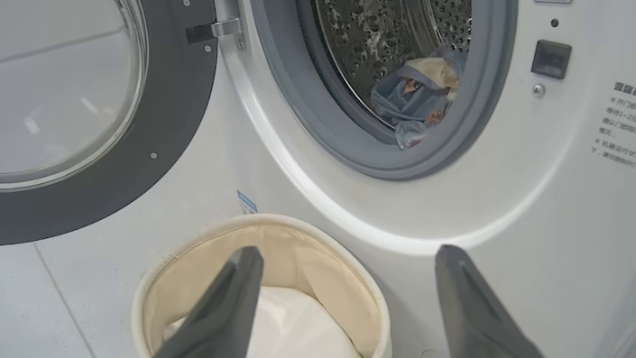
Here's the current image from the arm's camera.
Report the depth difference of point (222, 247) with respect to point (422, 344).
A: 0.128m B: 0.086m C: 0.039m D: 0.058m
B: 0.086m
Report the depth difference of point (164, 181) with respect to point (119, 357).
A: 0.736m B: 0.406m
B: 0.406m
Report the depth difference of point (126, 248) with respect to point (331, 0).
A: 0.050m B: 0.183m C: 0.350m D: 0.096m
C: 0.350m
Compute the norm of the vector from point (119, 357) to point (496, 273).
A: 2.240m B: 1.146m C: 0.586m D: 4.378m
C: 0.586m
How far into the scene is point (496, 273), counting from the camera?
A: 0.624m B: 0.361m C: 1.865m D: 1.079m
B: 0.361m
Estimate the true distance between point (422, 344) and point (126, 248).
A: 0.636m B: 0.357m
A: 0.636m
